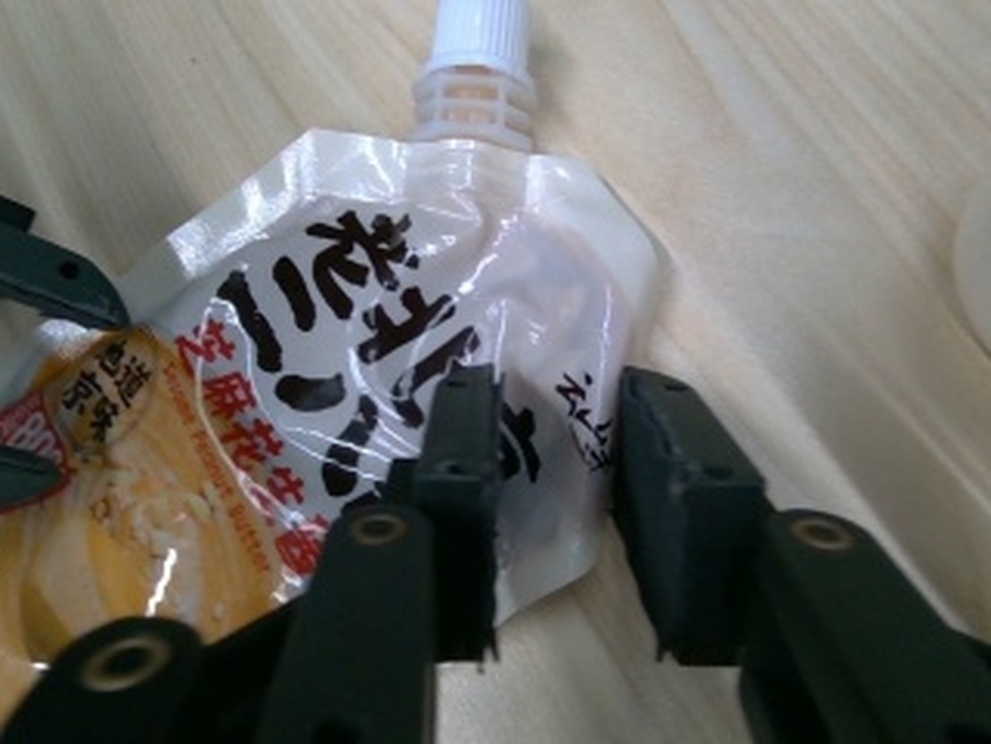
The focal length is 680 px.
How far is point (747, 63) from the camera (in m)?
0.124
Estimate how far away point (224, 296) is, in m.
0.119
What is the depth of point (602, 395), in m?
0.099
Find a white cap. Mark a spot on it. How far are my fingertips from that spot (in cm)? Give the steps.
Where the fingertips would meet: at (544, 411), depth ≈ 11.2 cm
White cap: at (481, 38), depth ≈ 11.5 cm
Forward = object depth - fingertip depth = 11.5 - 11.2 = 0.3 cm
Right of the fingertips ≈ -1.1 cm
Down from the fingertips ≈ -6.3 cm
Total distance = √(forward² + right² + down²) = √(0.3² + (-1.1)² + (-6.3)²) = 6.4 cm
